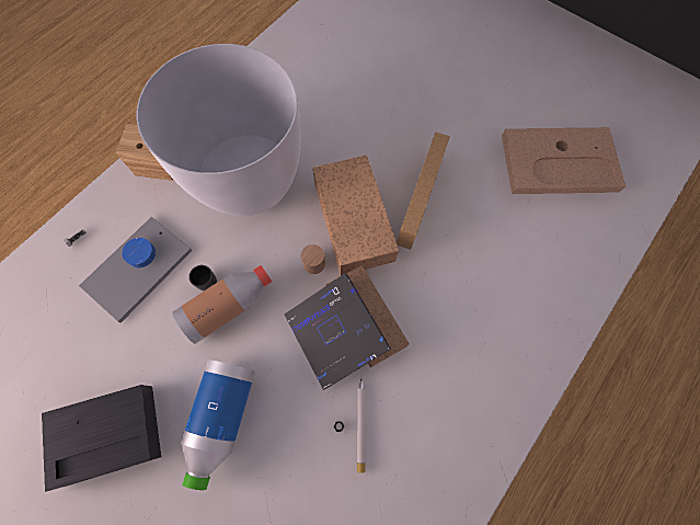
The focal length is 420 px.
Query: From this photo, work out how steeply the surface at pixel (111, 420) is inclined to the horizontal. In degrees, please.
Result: 0
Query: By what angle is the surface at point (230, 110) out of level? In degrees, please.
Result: 77
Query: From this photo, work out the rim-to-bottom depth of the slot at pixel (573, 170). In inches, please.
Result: 0.2
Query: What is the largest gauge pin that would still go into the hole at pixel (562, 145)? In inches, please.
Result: 0.8
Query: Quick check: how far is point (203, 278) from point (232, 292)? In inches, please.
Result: 3.4
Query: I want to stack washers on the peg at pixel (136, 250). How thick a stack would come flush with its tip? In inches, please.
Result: 0.6
